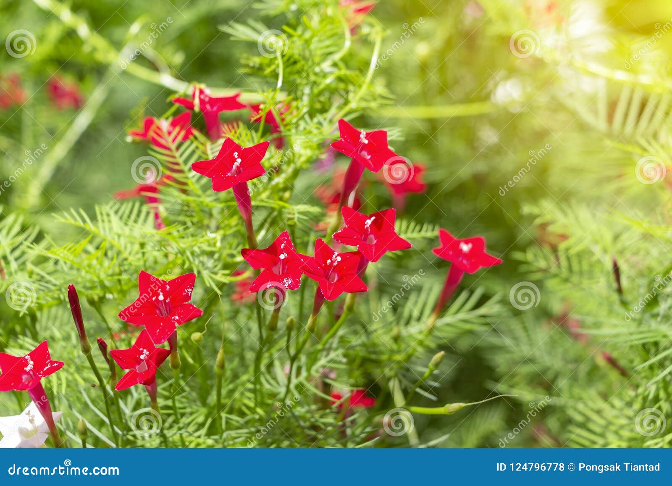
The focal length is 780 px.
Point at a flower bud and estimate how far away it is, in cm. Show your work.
Pixel: (78, 319)
Endpoints: (70, 284), (87, 353)
Apparent size = sqrt((87 - 70)^2 + (353 - 284)^2) = 71 px
Real size: about 1.7 cm
Depth = focal length * real size / apparent size = 780 * 1.7 / 71 = 18.7 cm
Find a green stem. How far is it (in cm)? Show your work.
Pixel: (105, 392)
Endpoints: (89, 347), (118, 443)
Apparent size = sqrt((118 - 89)^2 + (443 - 347)^2) = 100 px
Real size: about 2.5 cm
Depth = focal length * real size / apparent size = 780 * 2.5 / 100 = 19.5 cm
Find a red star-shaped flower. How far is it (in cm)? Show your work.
Pixel: (162, 305)
Endpoints: (124, 321), (193, 288)
Apparent size = sqrt((193 - 124)^2 + (321 - 288)^2) = 76 px
Real size: about 1.8 cm
Depth = focal length * real size / apparent size = 780 * 1.8 / 76 = 18.5 cm
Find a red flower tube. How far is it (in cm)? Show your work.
Pixel: (361, 157)
Endpoints: (334, 230), (369, 132)
Apparent size = sqrt((369 - 334)^2 + (230 - 132)^2) = 104 px
Real size: about 2.7 cm
Depth = focal length * real size / apparent size = 780 * 2.7 / 104 = 20.2 cm
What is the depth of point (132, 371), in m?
0.188
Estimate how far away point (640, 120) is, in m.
0.278
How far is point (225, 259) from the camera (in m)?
0.224
